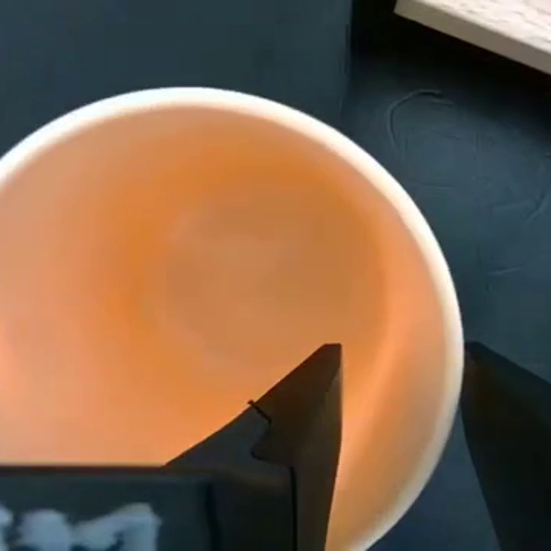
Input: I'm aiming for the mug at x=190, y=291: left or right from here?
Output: left
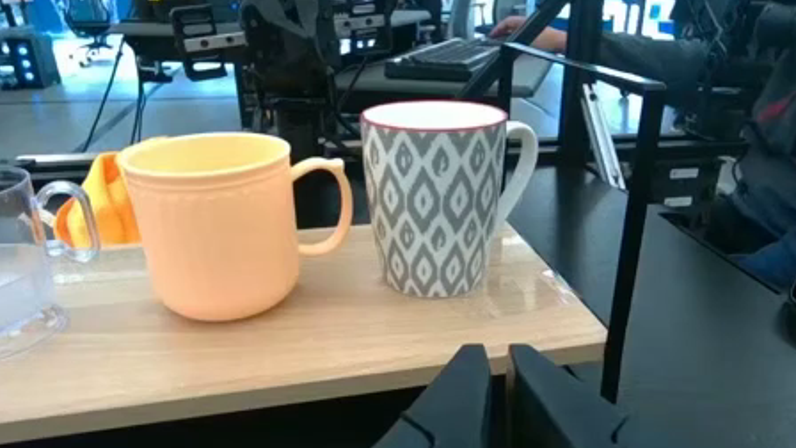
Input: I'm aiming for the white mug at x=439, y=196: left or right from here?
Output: left
